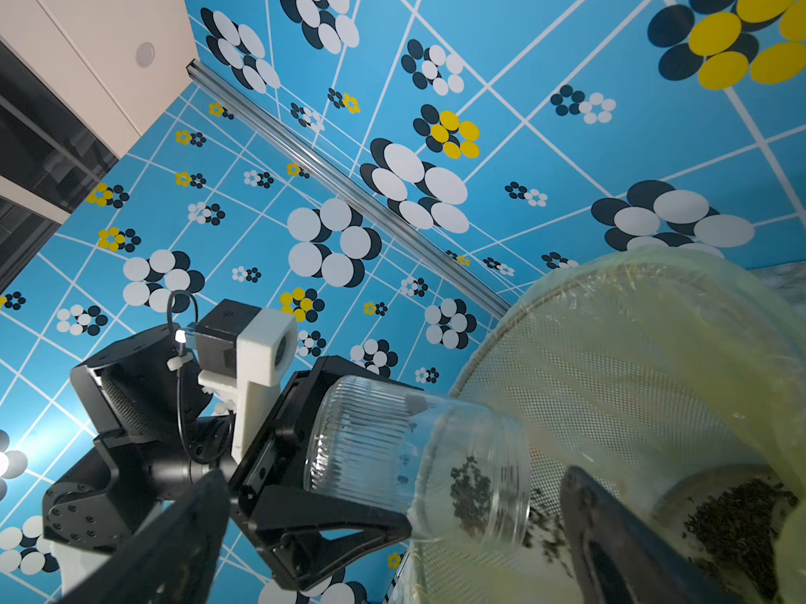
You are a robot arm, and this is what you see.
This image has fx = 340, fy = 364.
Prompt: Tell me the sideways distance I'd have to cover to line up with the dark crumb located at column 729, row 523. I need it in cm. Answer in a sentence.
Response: To be in line with the dark crumb located at column 729, row 523, the fingertips should slide 32.7 centimeters right.

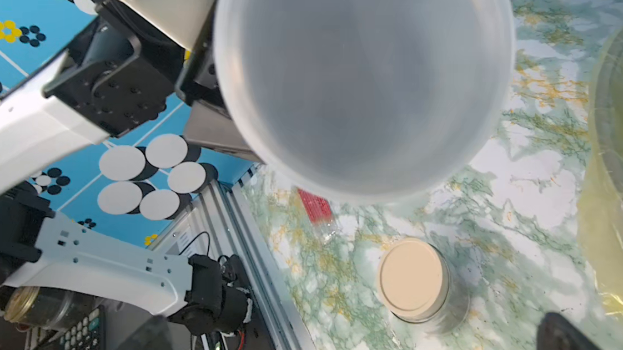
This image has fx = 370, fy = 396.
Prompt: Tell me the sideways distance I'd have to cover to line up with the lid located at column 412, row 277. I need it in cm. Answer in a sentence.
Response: To be in line with the lid located at column 412, row 277, the fingertips should slide 7.4 centimeters right.

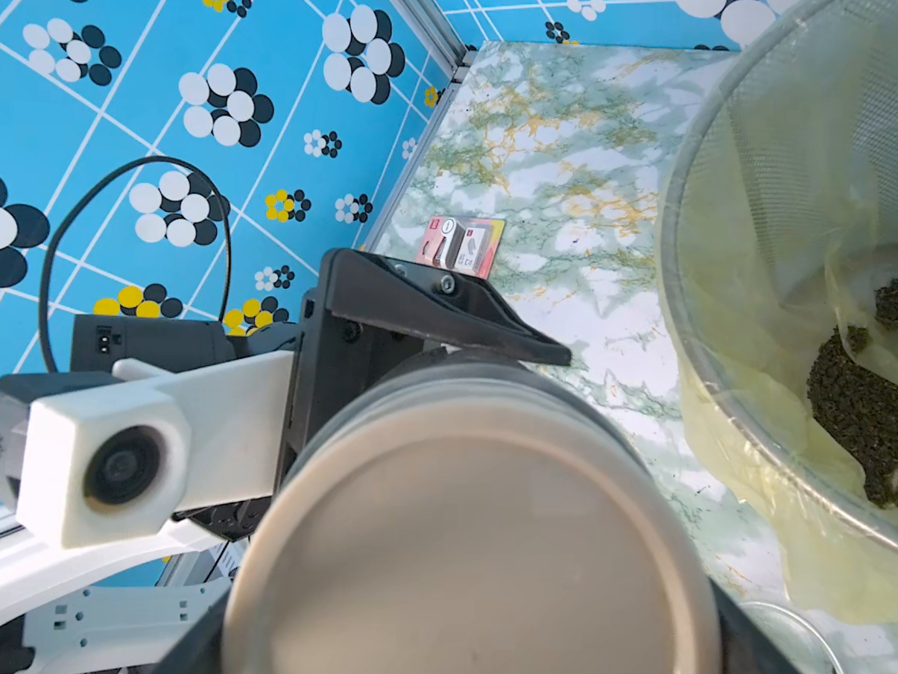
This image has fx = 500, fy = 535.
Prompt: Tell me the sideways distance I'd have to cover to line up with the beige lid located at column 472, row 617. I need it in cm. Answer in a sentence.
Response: To be in line with the beige lid, the fingertips should slide 0.3 centimeters right.

